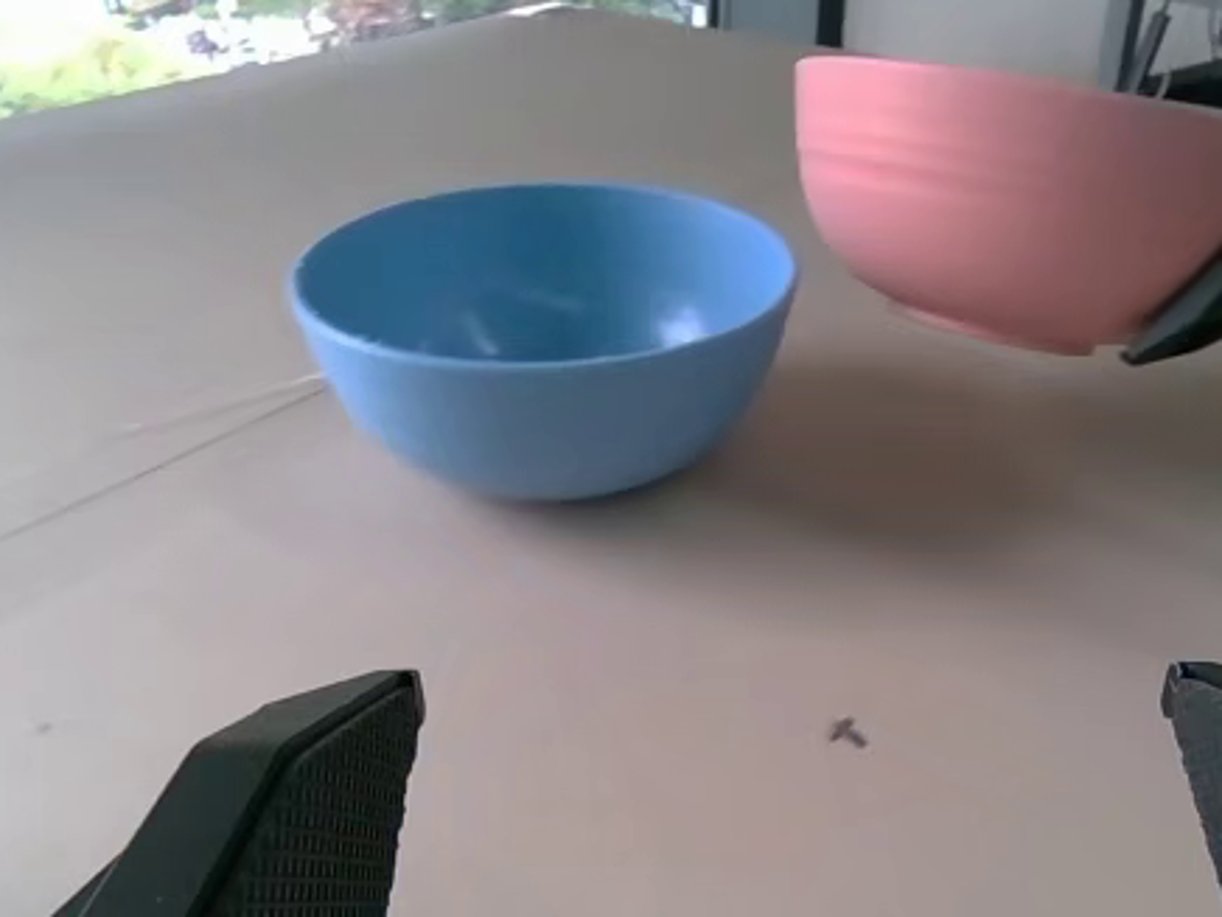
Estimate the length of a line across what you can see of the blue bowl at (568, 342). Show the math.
True size ≈ 12.3 cm
Edge pixels: (309, 342), (777, 342)
Apparent size = 777 − 309 = 468 px
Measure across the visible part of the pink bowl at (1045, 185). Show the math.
True size ≈ 6.6 cm
Edge pixels: (1015, 342), (1065, 86)
Apparent size = √((1065 − 1015)² + (342 − 86)²) = 261 px
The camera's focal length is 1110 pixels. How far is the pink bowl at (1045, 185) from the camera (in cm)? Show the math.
Distance from the camera = focal length × true size / apparent size = 1110 × 6.6 / 261 = 28.1 cm
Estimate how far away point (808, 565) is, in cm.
29.3
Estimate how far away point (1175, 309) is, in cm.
27.5
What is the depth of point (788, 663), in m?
0.262
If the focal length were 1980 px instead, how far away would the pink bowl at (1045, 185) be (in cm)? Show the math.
Distance from the camera = focal length × true size / apparent size = 1980 × 6.6 / 261 = 50.1 cm
